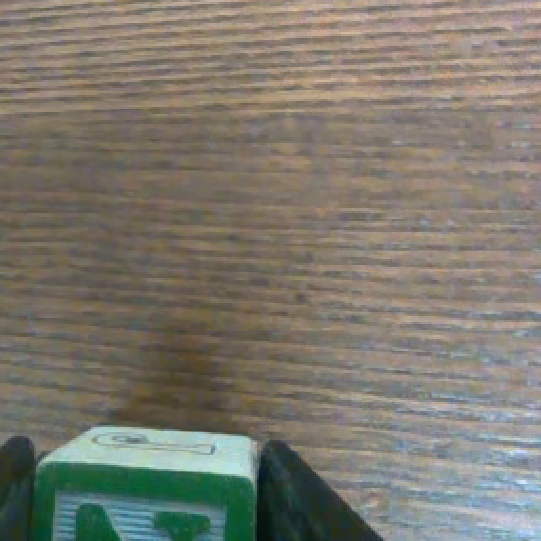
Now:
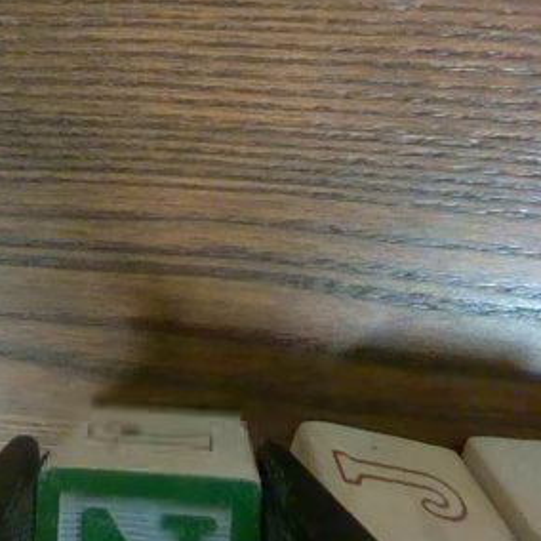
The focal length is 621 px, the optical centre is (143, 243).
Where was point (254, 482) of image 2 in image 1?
on the gripper
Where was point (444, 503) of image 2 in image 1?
out of view
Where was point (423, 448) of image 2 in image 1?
out of view
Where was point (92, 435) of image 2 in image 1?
moved
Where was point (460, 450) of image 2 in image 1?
out of view
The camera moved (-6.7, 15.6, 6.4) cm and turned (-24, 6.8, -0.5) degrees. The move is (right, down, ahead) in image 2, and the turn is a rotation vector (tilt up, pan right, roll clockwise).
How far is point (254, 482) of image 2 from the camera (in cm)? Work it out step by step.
Match in image 1: it moves with the camera, so can't triangulate
Depth ~ 7.8 cm
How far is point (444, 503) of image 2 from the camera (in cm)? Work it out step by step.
Match in image 1: out of view, so can't triangulate
Depth ~ 9.6 cm
